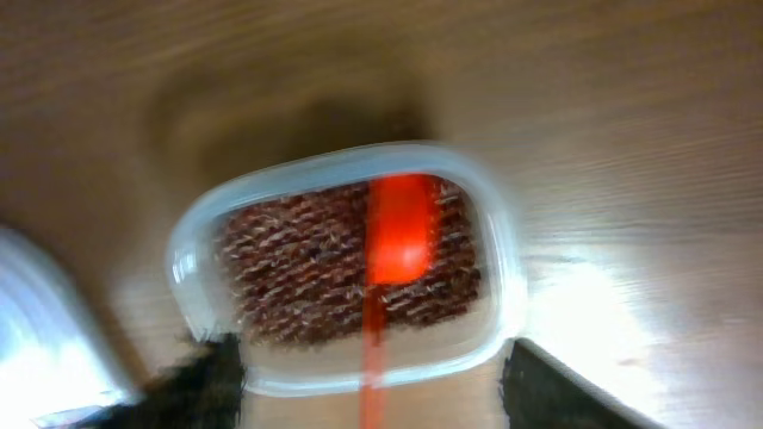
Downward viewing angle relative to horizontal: 69°
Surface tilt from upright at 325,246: 85°
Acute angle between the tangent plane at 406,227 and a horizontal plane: 12°
